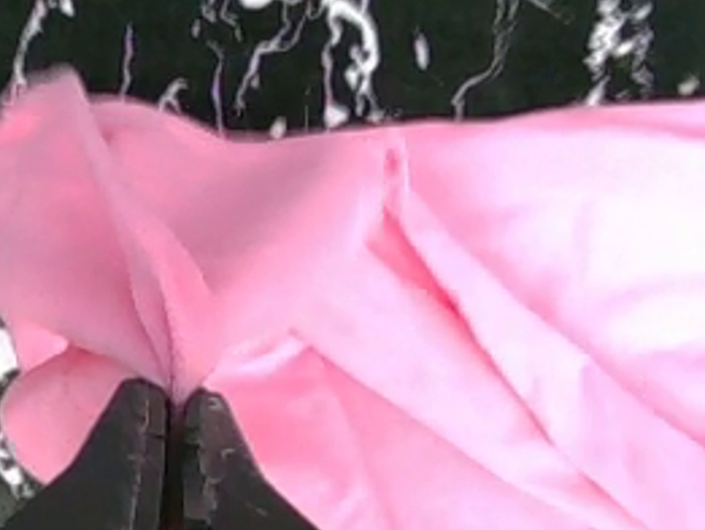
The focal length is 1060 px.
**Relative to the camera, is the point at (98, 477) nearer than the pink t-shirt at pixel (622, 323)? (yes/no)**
yes

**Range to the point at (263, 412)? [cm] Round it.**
35 centimetres or so.

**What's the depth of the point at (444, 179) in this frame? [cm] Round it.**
Maybe 38 centimetres.

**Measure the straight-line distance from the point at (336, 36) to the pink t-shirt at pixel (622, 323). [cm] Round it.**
Approximately 14 centimetres.

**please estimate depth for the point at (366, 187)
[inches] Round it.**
It's about 14 inches away.

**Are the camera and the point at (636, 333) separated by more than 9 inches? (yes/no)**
yes

